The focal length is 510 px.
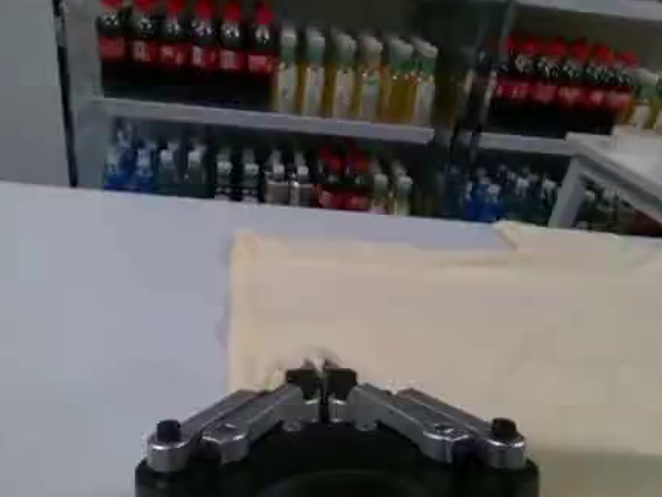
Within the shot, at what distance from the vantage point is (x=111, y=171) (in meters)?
1.28

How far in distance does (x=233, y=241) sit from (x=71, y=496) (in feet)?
0.99

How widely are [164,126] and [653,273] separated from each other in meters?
1.29

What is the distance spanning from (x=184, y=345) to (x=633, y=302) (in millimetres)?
443

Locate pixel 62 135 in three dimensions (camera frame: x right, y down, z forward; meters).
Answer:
(-1.011, -0.424, 1.817)

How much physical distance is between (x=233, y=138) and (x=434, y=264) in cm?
111.2

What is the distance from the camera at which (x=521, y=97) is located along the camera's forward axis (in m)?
1.39

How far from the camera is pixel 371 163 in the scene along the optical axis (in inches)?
59.90

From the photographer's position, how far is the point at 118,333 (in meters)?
0.36

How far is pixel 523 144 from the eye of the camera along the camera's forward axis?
1.40 metres

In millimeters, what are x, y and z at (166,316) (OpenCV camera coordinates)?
(-131, 54, 389)

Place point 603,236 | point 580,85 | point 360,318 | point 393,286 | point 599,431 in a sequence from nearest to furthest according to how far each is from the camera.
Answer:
1. point 599,431
2. point 360,318
3. point 393,286
4. point 603,236
5. point 580,85

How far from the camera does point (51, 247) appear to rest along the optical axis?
0.45 m

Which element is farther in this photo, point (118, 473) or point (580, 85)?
point (580, 85)

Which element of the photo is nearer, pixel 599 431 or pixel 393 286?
pixel 599 431

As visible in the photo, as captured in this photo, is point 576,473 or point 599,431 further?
point 599,431

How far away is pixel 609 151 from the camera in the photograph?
1.15 m

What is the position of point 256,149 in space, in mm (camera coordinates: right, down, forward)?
(-224, -294, 1494)

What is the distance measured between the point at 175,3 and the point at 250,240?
0.99m

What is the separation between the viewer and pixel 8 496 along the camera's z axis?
23.9cm

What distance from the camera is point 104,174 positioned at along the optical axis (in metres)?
1.29

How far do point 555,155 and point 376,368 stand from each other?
56.24 inches

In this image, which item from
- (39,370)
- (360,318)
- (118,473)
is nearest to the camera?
(118,473)
